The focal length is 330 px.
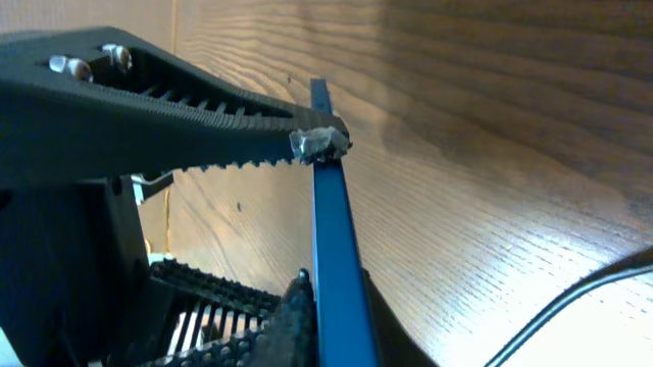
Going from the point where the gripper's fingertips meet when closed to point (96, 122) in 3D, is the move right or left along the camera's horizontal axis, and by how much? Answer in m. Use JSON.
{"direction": "left", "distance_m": 0.040}

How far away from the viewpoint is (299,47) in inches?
11.56

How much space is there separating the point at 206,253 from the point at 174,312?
1.439ft

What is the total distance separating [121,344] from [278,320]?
0.267 ft

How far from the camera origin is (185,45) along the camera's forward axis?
2.003ft

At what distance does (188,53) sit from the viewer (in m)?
0.59

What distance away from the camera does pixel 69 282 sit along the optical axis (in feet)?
0.32

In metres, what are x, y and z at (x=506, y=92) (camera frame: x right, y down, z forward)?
(0.084, -0.041, 0.152)

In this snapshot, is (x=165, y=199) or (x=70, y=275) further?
(x=165, y=199)

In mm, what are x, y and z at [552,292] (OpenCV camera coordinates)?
(97, 47, 139)

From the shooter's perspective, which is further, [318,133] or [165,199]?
[165,199]

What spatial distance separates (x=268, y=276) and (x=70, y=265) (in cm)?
27.6

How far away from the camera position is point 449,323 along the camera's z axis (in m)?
0.18

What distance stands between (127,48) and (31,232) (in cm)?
5.2

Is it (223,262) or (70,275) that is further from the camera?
(223,262)

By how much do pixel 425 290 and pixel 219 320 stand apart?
118mm

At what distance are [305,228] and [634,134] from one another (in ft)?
0.75

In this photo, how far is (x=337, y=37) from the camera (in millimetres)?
250

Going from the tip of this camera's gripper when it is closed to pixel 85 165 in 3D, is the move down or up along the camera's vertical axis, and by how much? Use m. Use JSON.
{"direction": "up", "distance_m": 0.038}

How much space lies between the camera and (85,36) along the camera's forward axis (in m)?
0.08

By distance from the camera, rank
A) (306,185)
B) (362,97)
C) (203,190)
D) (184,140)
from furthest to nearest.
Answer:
(203,190)
(306,185)
(362,97)
(184,140)

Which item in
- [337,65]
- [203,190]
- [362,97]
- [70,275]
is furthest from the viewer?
[203,190]

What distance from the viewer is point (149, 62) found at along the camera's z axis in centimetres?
9.1

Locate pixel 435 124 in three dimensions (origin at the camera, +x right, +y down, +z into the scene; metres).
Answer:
(0.062, -0.032, 0.184)

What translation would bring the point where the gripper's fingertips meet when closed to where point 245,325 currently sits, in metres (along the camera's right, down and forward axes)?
(-0.031, 0.023, 0.037)

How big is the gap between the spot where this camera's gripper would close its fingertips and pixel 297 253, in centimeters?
21.8

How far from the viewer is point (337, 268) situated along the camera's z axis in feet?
0.24
